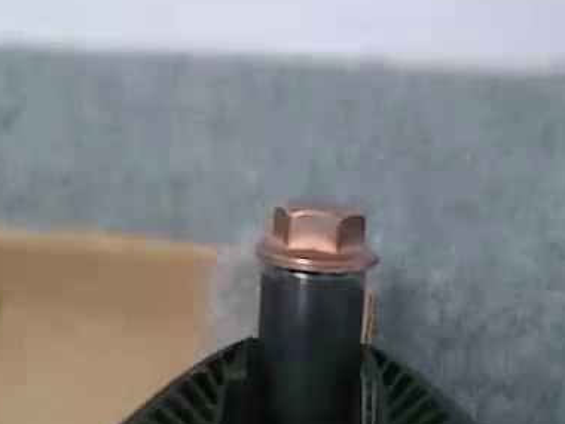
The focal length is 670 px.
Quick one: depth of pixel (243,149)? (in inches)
about 15.2 in
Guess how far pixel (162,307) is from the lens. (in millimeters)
about 300 mm
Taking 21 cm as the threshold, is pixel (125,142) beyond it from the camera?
yep
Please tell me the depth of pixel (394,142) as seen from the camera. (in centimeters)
about 38.3 cm
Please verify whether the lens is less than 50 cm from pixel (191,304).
yep
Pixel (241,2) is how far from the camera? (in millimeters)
about 394 mm
